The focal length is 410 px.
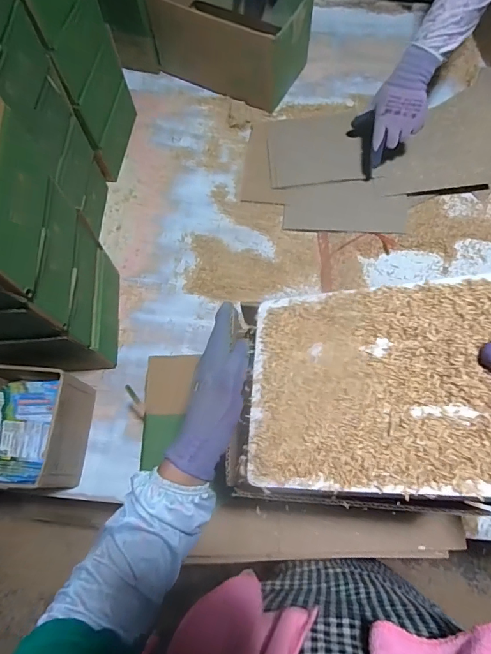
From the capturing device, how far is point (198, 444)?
14.79 inches

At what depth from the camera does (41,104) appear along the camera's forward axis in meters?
0.627

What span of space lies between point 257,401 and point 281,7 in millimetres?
938

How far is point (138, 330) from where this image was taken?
2.482ft

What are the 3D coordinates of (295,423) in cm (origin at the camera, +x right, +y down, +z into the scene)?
(4.5, 8.6, 35.5)

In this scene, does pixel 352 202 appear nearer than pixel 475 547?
Yes

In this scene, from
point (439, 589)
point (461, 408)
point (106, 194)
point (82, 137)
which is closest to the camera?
point (461, 408)

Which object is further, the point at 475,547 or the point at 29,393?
the point at 475,547

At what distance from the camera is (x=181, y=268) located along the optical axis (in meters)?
0.800

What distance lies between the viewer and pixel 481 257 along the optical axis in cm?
78.1

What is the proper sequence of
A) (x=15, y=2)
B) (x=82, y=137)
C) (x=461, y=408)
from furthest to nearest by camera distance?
(x=82, y=137), (x=15, y=2), (x=461, y=408)

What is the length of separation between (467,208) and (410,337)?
613 mm

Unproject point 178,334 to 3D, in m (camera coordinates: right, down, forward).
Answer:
(-0.120, 0.017, 0.759)

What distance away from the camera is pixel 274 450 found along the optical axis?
34.9cm

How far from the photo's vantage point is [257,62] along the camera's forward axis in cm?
87.7

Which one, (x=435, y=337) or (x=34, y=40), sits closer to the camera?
(x=435, y=337)

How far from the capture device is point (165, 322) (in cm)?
76.4

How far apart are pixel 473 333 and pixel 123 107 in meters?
0.847

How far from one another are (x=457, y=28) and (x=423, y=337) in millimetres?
658

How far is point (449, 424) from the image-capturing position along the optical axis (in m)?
0.310

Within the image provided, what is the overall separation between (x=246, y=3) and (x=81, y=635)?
1.131 metres

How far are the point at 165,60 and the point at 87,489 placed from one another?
3.040 feet

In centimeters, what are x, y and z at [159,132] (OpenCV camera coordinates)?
(-18.8, -42.7, 94.6)
